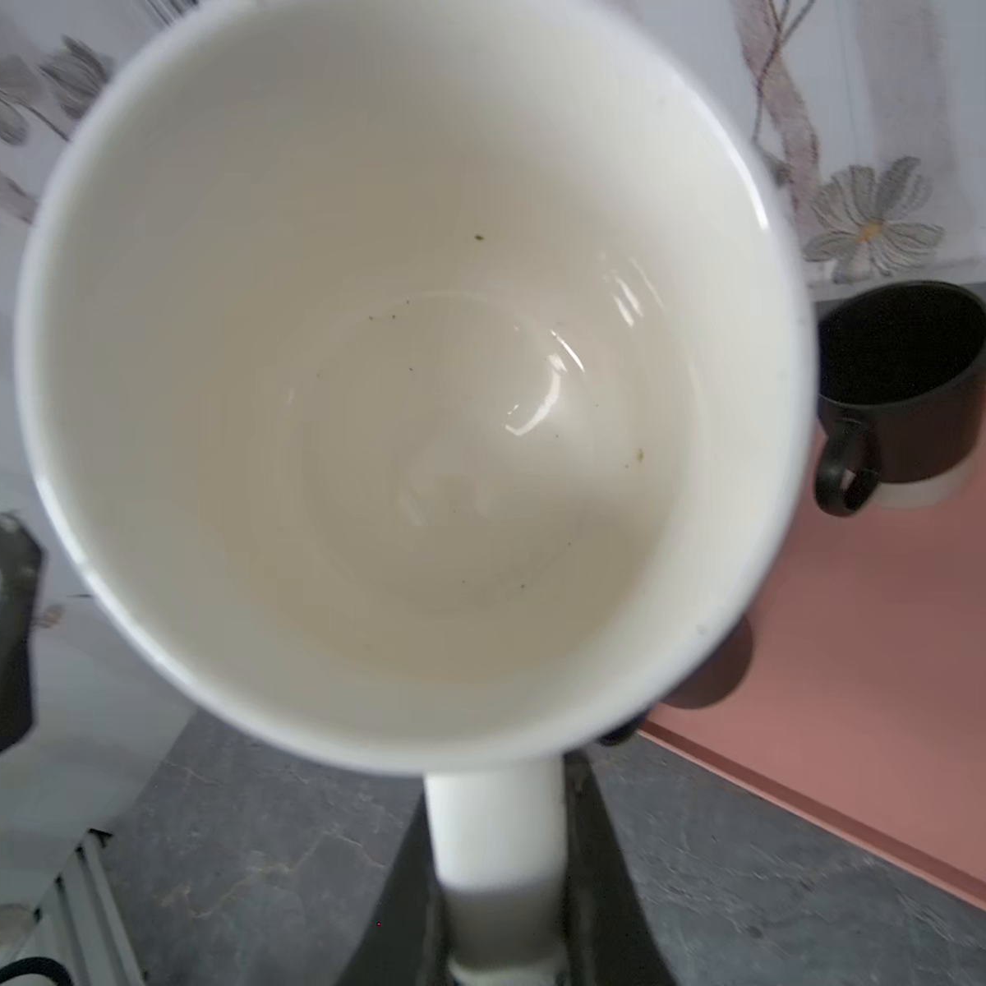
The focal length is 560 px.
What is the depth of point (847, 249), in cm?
49.1
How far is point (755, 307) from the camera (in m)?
0.064
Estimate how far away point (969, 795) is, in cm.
25.8
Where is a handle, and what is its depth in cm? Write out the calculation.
Location: (851, 440)
Edges: (846, 417), (846, 516)
Apparent size = 516 - 417 = 99 px
True size ≈ 5.3 cm
Distance = focal length × true size / apparent size = 560 × 5.3 / 99 = 30.0 cm
